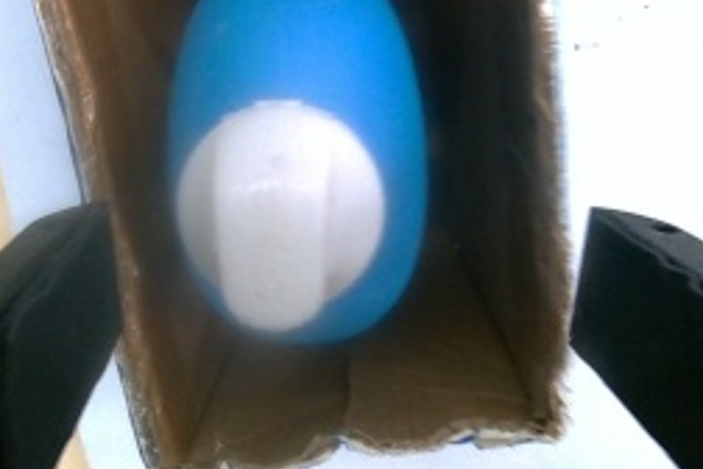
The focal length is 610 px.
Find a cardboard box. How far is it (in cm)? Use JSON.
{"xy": [249, 406], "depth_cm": 16.6}
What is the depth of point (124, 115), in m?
0.147
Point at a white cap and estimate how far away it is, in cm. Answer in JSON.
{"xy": [280, 196], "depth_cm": 8.8}
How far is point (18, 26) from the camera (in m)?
0.293
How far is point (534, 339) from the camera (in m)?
0.131
